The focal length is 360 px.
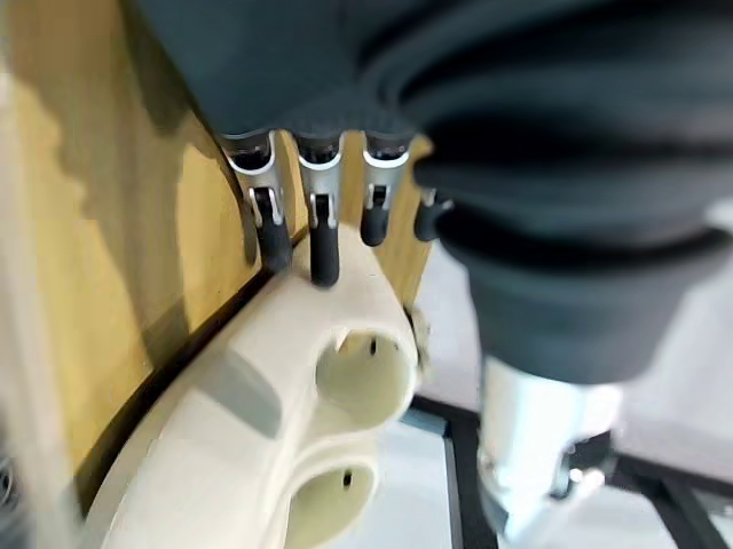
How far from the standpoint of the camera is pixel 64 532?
10.7 cm

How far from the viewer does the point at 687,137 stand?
4.8 centimetres

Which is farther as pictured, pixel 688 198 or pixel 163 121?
pixel 163 121

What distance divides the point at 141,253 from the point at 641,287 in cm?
11.6

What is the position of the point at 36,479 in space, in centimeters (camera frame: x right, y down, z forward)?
(-9.7, 5.2, 10.0)

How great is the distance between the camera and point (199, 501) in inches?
3.82

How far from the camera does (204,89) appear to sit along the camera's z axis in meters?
0.07

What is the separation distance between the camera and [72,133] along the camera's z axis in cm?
7.3

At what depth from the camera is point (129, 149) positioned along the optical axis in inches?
3.41

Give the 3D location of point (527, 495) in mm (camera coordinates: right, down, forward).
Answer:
(36, 47, 84)

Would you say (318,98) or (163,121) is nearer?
(318,98)

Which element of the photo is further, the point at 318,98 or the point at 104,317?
the point at 104,317

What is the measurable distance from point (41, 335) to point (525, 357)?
0.11m

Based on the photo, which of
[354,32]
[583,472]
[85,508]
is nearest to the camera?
[354,32]

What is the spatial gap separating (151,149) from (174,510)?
0.10 metres

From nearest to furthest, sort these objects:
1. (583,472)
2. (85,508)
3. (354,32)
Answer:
(354,32) < (583,472) < (85,508)

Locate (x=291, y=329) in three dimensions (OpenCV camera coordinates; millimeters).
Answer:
(-31, 12, 131)

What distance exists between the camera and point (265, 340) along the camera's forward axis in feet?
0.41

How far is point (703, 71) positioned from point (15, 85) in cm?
10.4

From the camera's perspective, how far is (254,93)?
65 mm

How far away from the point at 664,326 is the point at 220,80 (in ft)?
0.31

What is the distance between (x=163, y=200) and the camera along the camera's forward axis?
0.333ft
